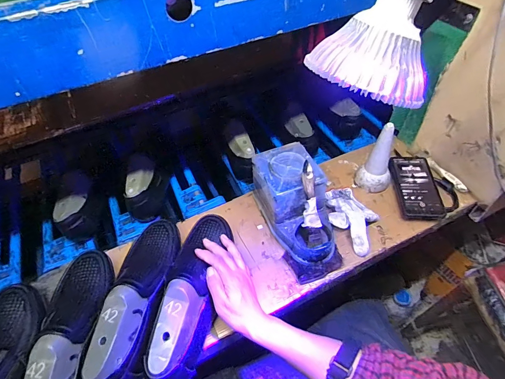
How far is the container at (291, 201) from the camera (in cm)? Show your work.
Endpoints: (271, 149), (331, 272)
Real span ≈ 24.1 cm
Span in the image = √((331 − 271)² + (272 − 149)²) = 137 px
Focal length ≈ 310 px
Depth = focal length × real span ÷ span in the image = 310 × 24.1 ÷ 137 = 54.5 cm
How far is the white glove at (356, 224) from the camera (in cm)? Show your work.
Endpoints: (325, 195), (370, 250)
Real span ≈ 13.4 cm
Span in the image = √((370 − 325)² + (250 − 195)²) = 71 px
Depth = focal length × real span ÷ span in the image = 310 × 13.4 ÷ 71 = 58.5 cm
